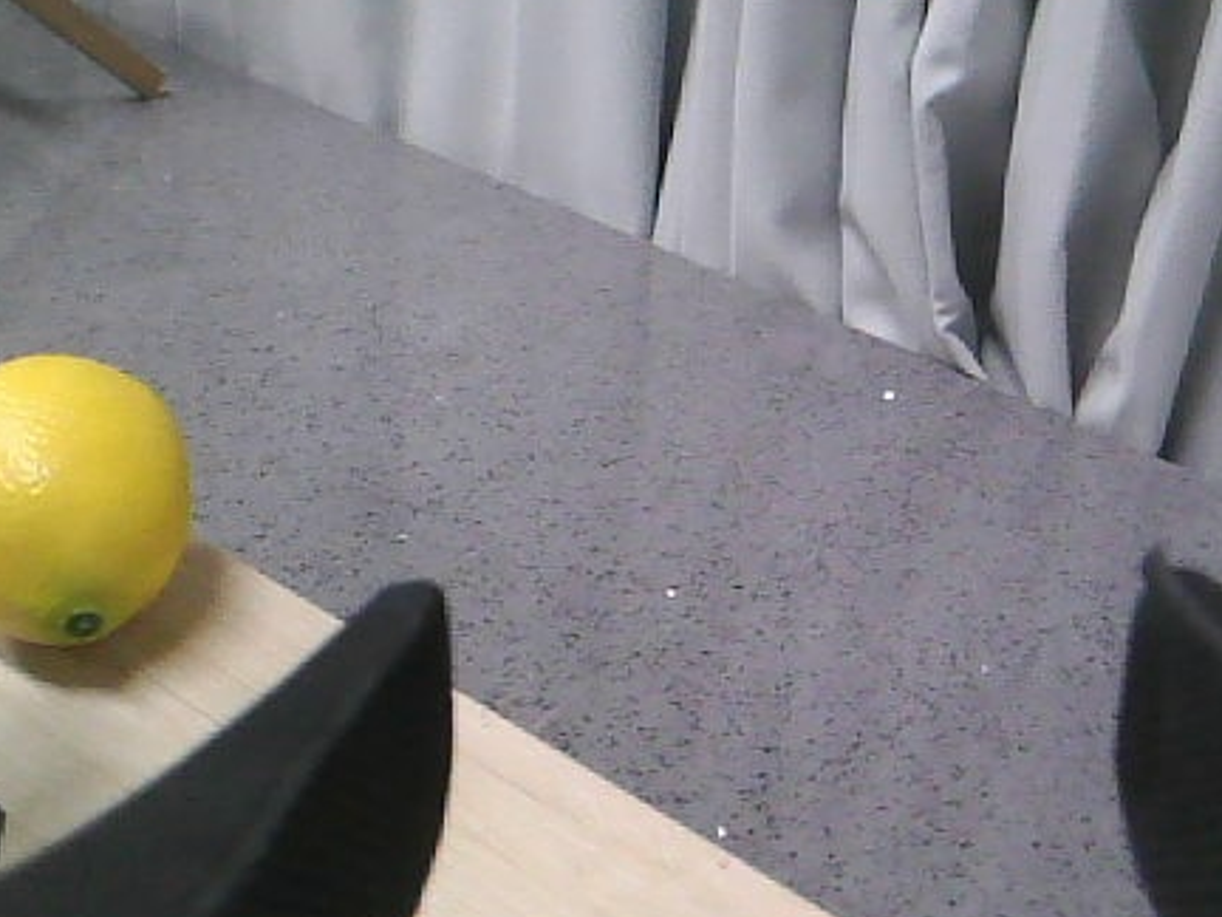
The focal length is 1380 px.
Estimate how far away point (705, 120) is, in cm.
69.0
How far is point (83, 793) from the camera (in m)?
0.330
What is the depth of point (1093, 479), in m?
0.581
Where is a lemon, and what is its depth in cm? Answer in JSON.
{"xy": [77, 516], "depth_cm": 34.7}
